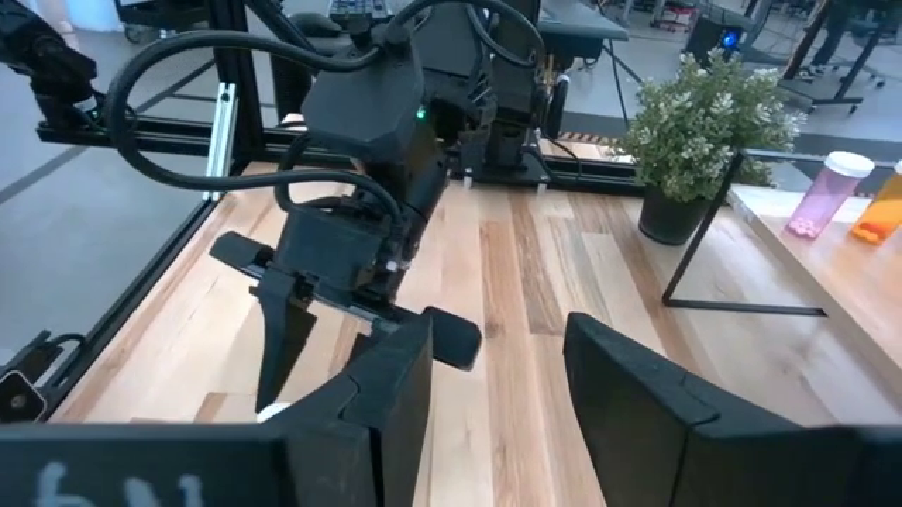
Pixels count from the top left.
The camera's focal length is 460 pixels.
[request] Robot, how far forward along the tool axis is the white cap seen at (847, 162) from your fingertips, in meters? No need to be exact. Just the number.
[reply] 0.22
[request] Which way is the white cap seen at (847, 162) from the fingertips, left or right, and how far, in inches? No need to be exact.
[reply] right 10
